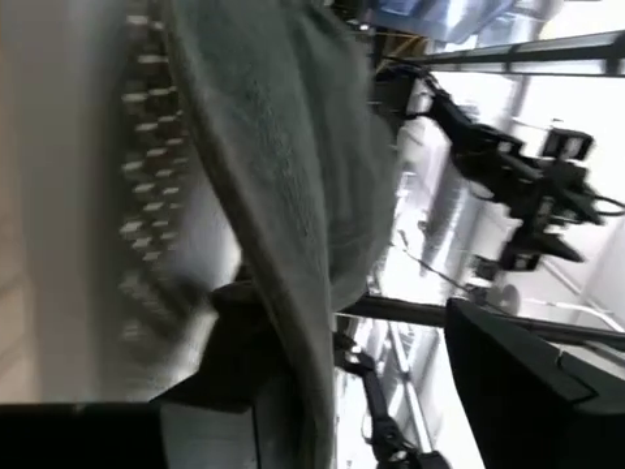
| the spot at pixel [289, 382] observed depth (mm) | 76 |
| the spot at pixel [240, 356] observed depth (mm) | 73 |
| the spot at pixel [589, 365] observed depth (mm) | 66 |
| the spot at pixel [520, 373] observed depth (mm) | 68 |
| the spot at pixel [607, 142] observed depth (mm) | 2937 |
